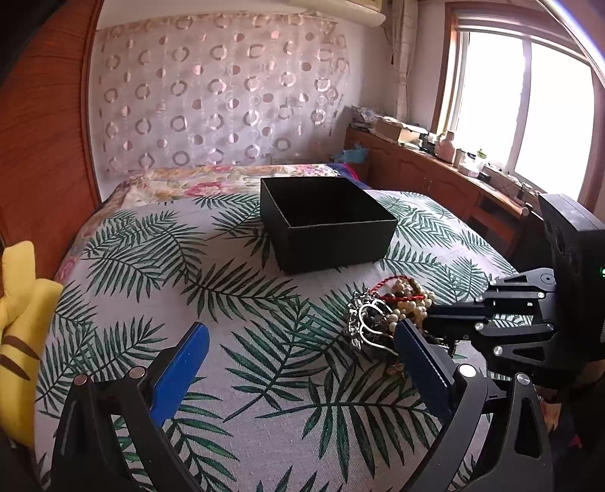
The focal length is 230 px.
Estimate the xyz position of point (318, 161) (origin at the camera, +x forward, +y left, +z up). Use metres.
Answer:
(2.164, -0.159, 0.947)

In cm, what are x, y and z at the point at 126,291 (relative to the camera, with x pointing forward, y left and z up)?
(18.5, 17.7, -3.4)

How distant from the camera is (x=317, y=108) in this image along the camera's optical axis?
1828 millimetres

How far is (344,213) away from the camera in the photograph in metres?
0.330

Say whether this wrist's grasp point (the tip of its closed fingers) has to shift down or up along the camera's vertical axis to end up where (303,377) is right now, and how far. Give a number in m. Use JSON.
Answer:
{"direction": "down", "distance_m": 0.051}

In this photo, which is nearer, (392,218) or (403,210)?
(392,218)

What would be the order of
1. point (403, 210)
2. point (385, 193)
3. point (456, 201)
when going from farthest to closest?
point (456, 201)
point (385, 193)
point (403, 210)

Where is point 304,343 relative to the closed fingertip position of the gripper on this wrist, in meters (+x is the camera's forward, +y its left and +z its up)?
(0.045, -0.002, -0.033)

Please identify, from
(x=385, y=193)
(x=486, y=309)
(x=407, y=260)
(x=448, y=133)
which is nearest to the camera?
(x=486, y=309)

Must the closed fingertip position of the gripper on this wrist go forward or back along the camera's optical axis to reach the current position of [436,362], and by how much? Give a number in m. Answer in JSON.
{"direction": "back", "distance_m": 0.060}

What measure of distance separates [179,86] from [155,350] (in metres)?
2.061

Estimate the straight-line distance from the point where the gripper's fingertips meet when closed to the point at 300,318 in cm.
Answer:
6.6

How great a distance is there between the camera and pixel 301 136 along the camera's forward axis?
1958 mm

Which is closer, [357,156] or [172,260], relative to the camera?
[172,260]

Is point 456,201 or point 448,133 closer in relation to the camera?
point 456,201

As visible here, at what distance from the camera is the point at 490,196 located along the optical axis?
950 millimetres

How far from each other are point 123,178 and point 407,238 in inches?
88.91

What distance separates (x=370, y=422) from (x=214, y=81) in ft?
7.055

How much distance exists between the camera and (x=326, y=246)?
0.225m

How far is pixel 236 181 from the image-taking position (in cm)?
116.3

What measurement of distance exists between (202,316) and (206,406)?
0.079 meters

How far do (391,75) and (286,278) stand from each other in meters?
2.445

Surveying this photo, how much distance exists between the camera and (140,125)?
4.462 feet

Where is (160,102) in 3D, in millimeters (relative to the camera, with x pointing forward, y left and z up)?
(1326, 1158, 1269)

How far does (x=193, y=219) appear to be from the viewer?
0.986 feet

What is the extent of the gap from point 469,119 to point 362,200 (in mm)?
1967

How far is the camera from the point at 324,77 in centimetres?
164.6
